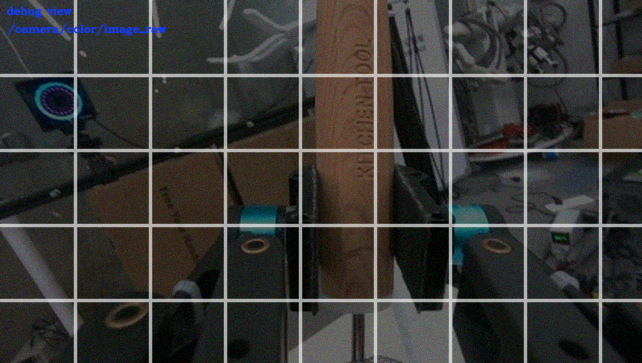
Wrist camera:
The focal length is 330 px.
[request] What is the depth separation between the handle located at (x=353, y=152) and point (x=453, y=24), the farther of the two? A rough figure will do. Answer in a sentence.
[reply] The gap is 2.4 m.
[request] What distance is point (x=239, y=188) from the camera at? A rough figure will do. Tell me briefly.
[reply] Roughly 1.9 m.
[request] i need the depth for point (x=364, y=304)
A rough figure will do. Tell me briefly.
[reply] 0.1 m from the camera.
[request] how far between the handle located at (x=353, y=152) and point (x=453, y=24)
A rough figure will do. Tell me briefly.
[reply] Roughly 2.9 m.
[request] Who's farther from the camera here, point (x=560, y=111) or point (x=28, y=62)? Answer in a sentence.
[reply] My answer is point (x=560, y=111).
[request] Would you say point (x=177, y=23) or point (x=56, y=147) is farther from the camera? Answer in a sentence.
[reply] Point (x=177, y=23) is the more distant one.
